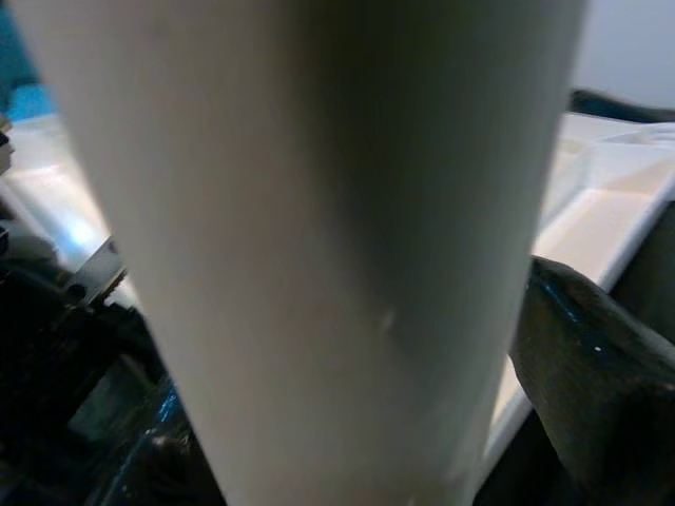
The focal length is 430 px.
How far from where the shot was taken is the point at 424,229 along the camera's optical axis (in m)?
0.06

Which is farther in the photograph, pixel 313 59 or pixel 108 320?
pixel 108 320

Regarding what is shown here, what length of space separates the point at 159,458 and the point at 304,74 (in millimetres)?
54

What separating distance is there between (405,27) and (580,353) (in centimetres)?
5.1

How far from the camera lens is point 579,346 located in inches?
2.48

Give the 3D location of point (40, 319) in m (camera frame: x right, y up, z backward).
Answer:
(-0.083, -0.020, -0.120)

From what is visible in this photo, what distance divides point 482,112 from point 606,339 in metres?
0.04

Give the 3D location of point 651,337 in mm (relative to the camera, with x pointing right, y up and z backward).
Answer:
(45, -13, -62)

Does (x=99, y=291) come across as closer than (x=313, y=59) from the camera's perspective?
No

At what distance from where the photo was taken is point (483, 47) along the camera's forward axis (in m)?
0.06

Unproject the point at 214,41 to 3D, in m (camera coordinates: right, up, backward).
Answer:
(-0.013, 0.022, -0.046)

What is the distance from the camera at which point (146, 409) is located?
6.4cm

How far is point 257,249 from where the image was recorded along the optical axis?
0.05 meters

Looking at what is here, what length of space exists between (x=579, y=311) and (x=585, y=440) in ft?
0.06

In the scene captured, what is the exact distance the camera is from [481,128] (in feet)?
0.23

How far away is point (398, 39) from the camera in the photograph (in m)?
0.05

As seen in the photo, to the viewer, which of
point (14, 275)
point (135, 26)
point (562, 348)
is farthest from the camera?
point (14, 275)

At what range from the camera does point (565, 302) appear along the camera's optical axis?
2.66 inches

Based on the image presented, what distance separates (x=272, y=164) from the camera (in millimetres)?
49

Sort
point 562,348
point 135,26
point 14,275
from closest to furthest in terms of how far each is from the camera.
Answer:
point 135,26
point 562,348
point 14,275

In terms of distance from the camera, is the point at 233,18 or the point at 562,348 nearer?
the point at 233,18

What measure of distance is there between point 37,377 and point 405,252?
4.71 inches

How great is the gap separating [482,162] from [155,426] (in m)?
0.07
